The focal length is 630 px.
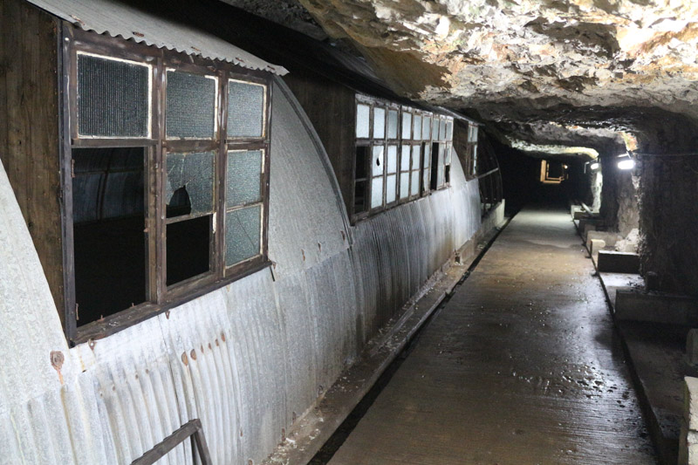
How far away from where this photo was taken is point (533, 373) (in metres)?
7.40

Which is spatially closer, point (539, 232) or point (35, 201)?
point (35, 201)

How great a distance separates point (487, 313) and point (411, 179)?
261 cm

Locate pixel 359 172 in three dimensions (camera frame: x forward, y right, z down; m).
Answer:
(9.71, 0.16, -0.93)

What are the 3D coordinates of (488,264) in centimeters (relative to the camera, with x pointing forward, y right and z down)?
(1371, 304, 71)

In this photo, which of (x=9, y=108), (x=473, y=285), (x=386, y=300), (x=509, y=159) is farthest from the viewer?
(x=509, y=159)

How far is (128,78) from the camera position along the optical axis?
350 cm

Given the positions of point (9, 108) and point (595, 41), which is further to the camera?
point (595, 41)

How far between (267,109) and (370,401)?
3439 millimetres

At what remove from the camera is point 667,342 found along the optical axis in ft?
26.5

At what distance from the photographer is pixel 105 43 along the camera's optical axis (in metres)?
3.26

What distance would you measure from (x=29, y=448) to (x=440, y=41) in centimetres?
371

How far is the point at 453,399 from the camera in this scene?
6652mm

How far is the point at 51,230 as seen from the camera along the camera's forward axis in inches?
120

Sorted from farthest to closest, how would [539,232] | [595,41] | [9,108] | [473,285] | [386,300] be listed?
[539,232], [473,285], [386,300], [595,41], [9,108]

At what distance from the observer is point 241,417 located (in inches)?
182

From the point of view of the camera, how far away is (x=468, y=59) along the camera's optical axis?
19.0 ft

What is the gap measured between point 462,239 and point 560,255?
2328 millimetres

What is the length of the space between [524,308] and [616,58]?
584cm

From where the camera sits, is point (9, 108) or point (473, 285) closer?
point (9, 108)

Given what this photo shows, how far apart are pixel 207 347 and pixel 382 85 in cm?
576

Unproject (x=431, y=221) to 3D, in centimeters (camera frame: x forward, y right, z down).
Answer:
(1177, 155, -21)

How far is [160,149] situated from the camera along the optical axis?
377 cm
